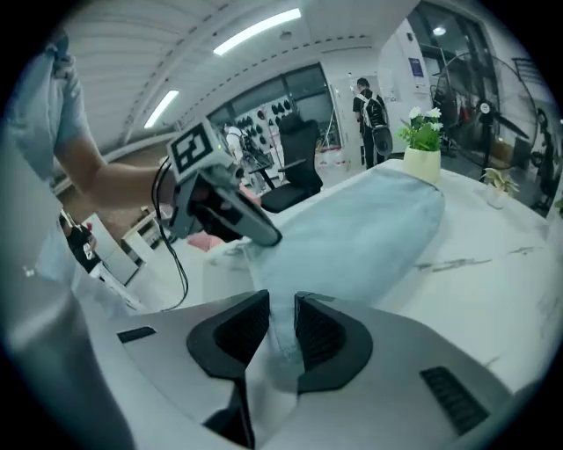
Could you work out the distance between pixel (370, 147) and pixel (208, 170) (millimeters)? approx. 2710 millimeters
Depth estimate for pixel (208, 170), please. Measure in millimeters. approx. 138 millimeters
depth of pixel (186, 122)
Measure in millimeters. approx. 2807 millimeters
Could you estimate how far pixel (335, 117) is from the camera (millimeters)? approx. 2412 millimeters
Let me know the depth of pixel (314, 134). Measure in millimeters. approx. 941 millimeters
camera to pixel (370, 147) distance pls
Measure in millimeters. approx. 1847 millimeters
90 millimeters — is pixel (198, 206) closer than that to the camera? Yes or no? no
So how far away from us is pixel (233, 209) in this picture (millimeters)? approx. 148 millimeters
